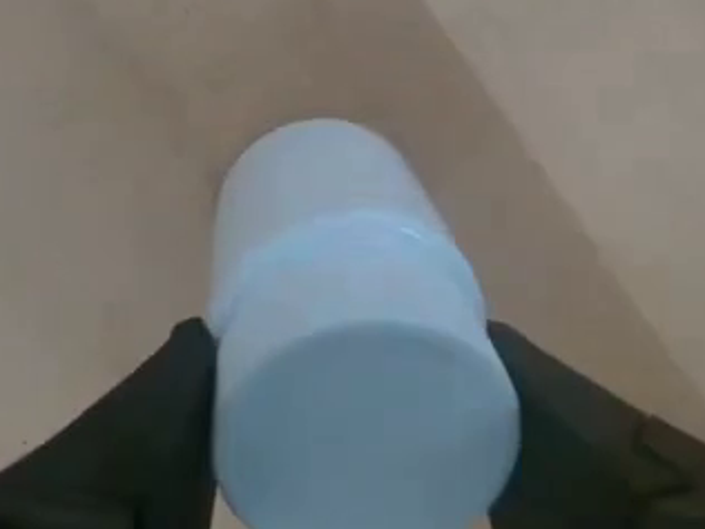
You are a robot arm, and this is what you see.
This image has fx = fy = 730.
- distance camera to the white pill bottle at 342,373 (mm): 82
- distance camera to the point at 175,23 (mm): 142
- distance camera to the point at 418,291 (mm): 88
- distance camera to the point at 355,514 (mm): 90
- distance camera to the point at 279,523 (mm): 90
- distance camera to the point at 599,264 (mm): 177
